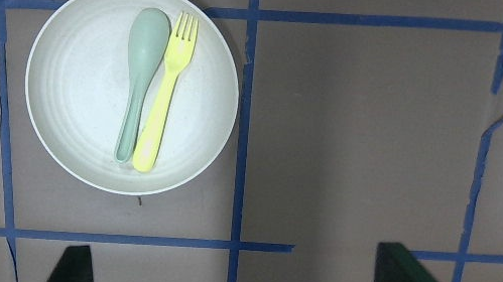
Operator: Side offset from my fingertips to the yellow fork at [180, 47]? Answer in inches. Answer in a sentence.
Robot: The left-right offset of the yellow fork at [180, 47] with respect to the end effector is 1.4 inches left.
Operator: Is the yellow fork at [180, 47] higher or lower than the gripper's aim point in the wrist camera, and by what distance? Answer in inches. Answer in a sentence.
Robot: On the wrist cam picture, the yellow fork at [180, 47] is away from where the fingers aim, vertically, by 2.6 inches up.
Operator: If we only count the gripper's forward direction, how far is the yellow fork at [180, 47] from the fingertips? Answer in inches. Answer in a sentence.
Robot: The along-axis distance from the fingertips to the yellow fork at [180, 47] works out to 11.5 inches.
